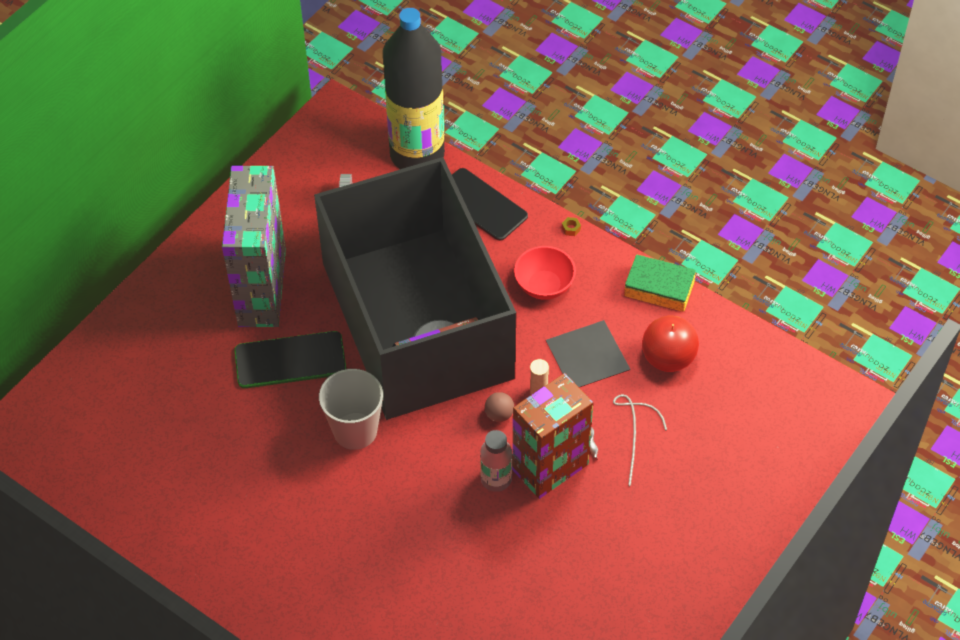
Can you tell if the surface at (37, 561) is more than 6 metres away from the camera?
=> No.
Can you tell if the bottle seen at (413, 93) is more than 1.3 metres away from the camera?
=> Yes.
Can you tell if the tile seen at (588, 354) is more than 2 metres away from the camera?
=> Yes.
